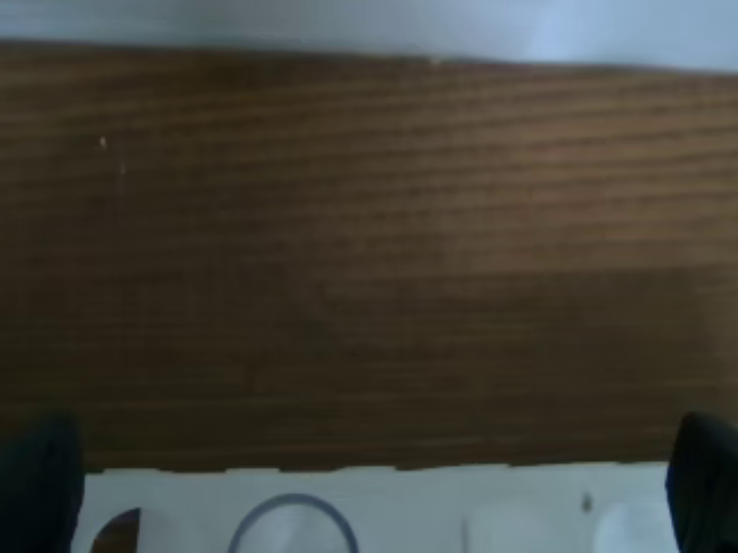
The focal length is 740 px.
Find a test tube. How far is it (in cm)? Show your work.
Location: (291, 545)
Opposite edges: (231, 543), (357, 543)
Apparent size = 357 − 231 = 126 px
Real size ≈ 3.4 cm
Distance = focal length × real size ÷ apparent size = 740 × 3.4 ÷ 126 = 20.0 cm
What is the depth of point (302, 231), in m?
0.24
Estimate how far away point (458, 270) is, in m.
0.24
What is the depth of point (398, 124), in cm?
25.8
